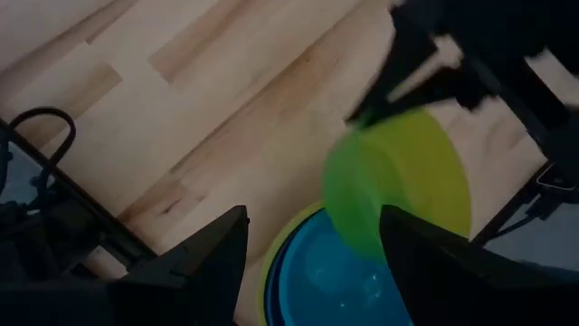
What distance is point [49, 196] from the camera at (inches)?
9.9in
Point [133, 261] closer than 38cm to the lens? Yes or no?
Yes
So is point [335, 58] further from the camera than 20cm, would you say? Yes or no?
Yes
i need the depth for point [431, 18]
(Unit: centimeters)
14.7cm
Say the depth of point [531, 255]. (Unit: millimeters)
429mm
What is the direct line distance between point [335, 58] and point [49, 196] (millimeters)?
307mm
